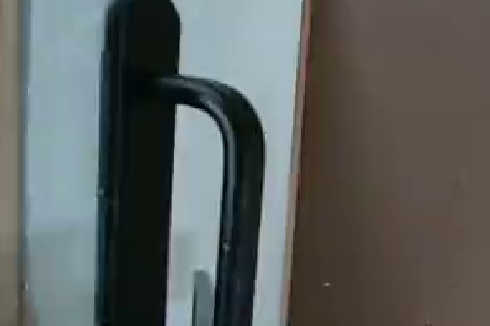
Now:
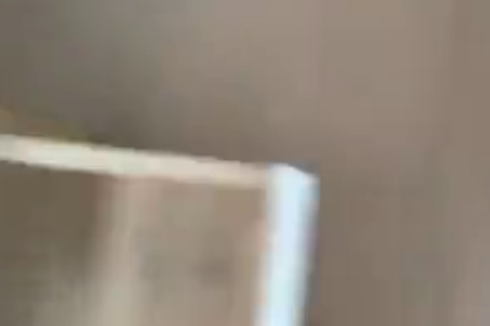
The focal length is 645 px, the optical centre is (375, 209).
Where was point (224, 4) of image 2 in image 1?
out of view
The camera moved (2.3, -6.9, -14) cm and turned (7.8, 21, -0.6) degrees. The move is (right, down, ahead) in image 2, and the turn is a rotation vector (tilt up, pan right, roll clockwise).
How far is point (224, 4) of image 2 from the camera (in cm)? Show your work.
Match in image 1: out of view, so can't triangulate
Depth ≈ 41.0 cm
